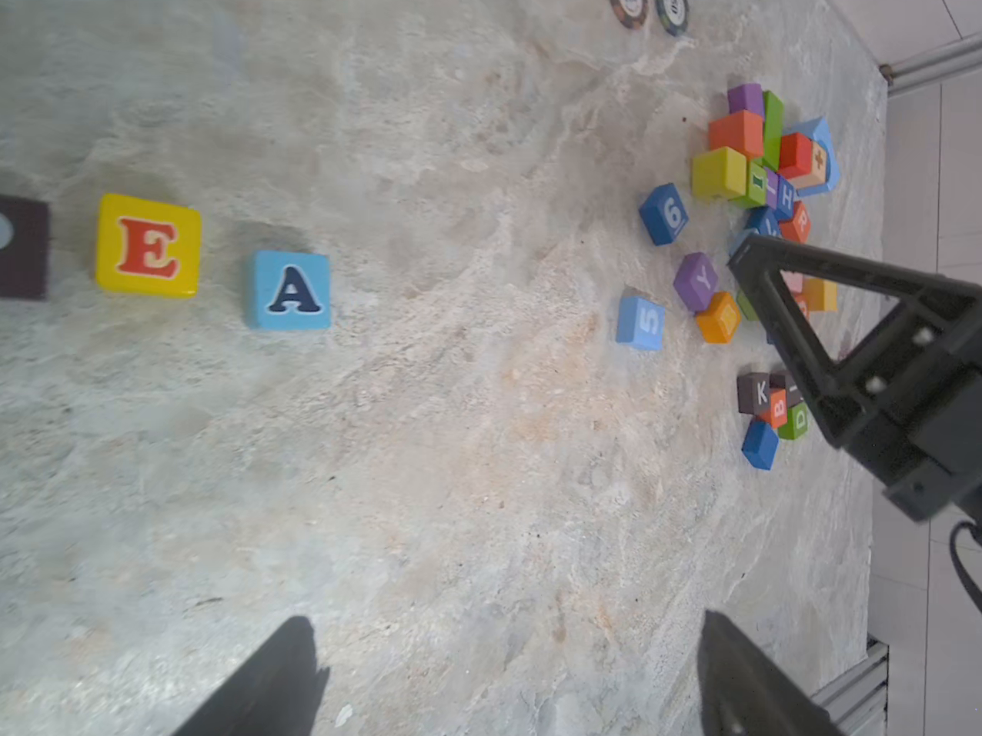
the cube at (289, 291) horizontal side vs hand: Left
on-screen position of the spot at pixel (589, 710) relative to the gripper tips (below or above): Below
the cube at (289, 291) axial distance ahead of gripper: 0.124 metres
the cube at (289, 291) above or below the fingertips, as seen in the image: Above
